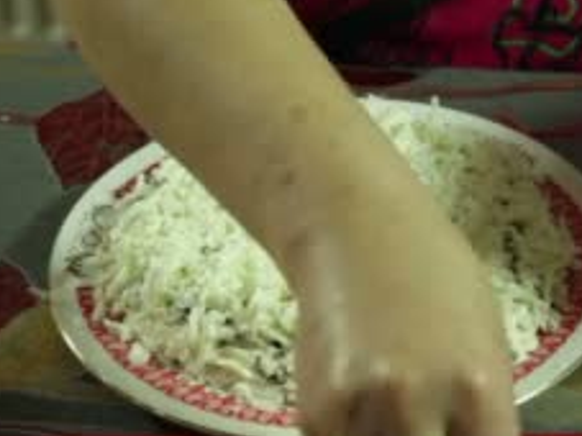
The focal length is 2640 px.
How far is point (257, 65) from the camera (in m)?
0.99
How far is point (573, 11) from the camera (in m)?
1.36
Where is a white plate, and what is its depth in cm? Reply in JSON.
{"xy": [280, 424], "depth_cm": 105.4}
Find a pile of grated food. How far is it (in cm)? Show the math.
Position in the image: (247, 296)
Opposite edges: (98, 301), (555, 219)
Span in pixels = √((555 - 98)² + (301 - 219)²) = 464 px
Real span ≈ 19.8 cm
Depth = focal length × real span / span in pixels = 2640 × 19.8 / 464 = 112.7 cm
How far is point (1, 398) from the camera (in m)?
1.09
